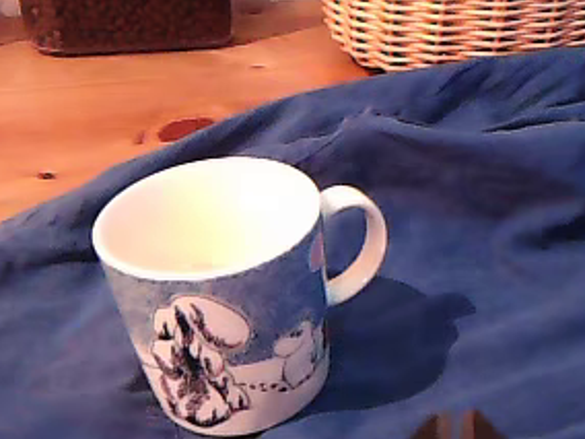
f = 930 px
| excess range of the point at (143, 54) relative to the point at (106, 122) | 9.2 cm |
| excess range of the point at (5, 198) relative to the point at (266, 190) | 14.8 cm |
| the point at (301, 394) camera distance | 36.6 cm |
